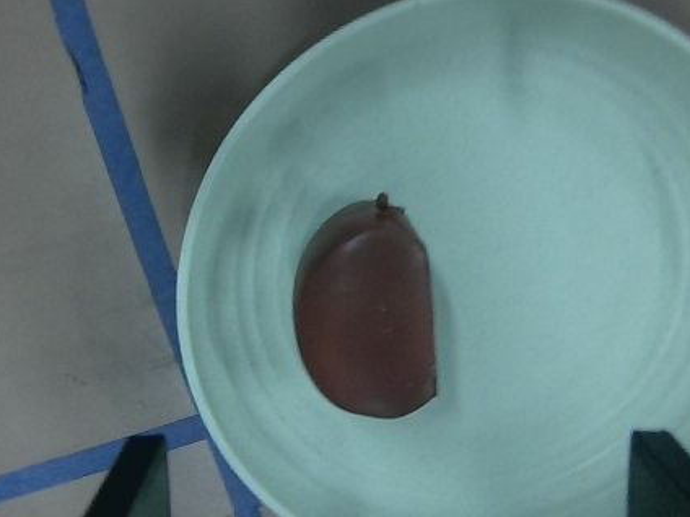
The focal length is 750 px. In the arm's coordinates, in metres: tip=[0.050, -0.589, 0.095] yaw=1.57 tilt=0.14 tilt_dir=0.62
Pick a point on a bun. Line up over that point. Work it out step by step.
Bun: pixel (371, 312)
Going straight down, the gripper lands at: (362, 340)
Gap right in the image ≈ 0.003 m
Gap up in the image ≈ 0.008 m
Image right, in the arm's axes = (cos(yaw), sin(yaw)) = (cos(1.57), sin(1.57)) = (0.001, 1.000)
Image up, in the arm's axes = (-sin(yaw), cos(yaw)) = (-1.000, 0.001)
Move = gap right × image right + gap up × image up = 0.003 × (0.001, 1.000) + 0.008 × (-1.000, 0.001) = (-0.008, 0.003) m
Goal = tip + move = (0.050, -0.589) + (-0.008, 0.003) = (0.042, -0.586) m
Length of the move = √((-0.008)² + 0.003²) = 0.009 m
Lined up already (within 0.02 m)? 0.009 < 0.02, so yes
